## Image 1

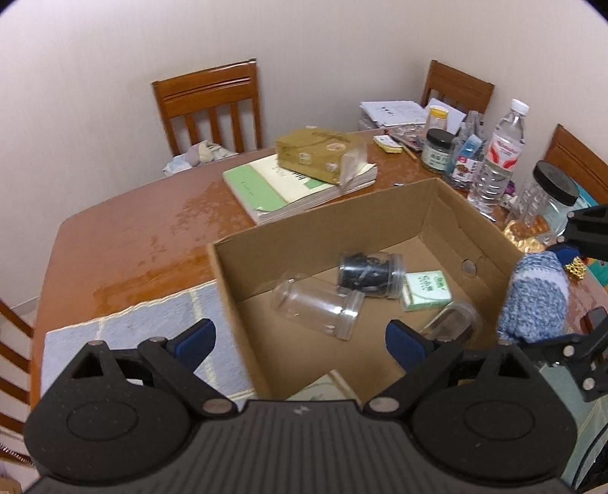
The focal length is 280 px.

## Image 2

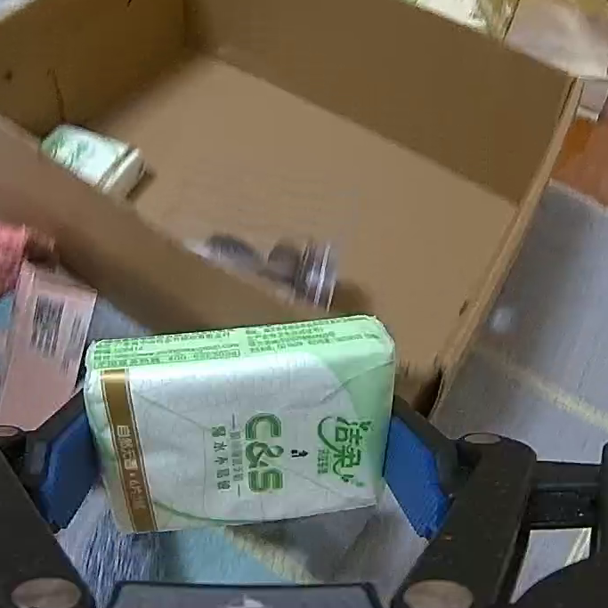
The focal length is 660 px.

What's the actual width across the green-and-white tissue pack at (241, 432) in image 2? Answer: Best guess: 5.5 centimeters.
